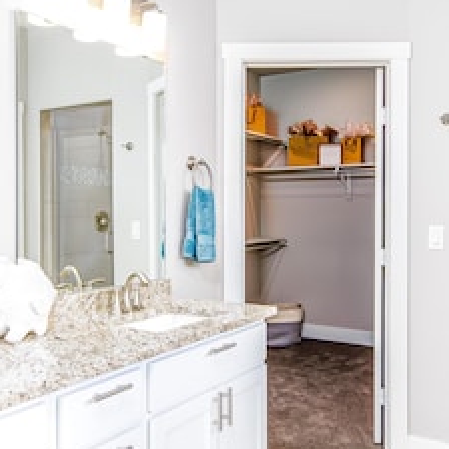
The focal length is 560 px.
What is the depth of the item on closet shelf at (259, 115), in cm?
462.5
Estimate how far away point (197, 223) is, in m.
2.669
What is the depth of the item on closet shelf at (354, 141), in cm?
468.0
